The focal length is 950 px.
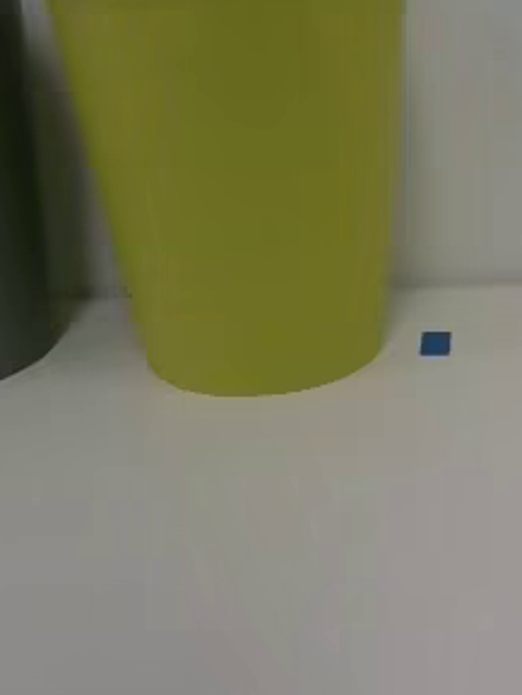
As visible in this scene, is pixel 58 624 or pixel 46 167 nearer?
pixel 58 624

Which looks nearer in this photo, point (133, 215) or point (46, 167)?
point (133, 215)

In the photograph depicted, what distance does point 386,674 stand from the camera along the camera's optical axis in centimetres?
33.3

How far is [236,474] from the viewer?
0.479 metres

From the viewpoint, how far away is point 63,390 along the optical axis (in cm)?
59.6

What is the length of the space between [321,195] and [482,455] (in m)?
0.162

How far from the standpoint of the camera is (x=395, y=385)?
22.00 inches

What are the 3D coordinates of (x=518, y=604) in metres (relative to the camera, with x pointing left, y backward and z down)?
(-0.102, -0.361, 0.102)

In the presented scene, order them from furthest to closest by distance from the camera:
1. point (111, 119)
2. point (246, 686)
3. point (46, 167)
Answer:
point (46, 167) → point (111, 119) → point (246, 686)

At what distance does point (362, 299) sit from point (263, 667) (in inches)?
10.77

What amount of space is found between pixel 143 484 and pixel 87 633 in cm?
11.5

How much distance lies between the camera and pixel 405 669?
1.097 feet

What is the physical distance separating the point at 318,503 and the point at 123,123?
22.0 centimetres

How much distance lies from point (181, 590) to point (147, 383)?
22.1 cm

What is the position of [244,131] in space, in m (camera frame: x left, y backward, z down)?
(0.008, -0.489, -0.106)

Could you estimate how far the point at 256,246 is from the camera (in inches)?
20.44

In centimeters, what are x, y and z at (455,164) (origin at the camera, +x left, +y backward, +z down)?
(-13.4, -66.7, -12.4)

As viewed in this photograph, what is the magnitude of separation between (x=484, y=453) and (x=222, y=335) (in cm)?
16.5

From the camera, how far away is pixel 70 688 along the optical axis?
34.3 cm

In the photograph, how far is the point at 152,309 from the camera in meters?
0.568

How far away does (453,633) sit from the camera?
350 mm

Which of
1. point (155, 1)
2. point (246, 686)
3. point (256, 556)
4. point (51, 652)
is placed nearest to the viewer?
point (246, 686)
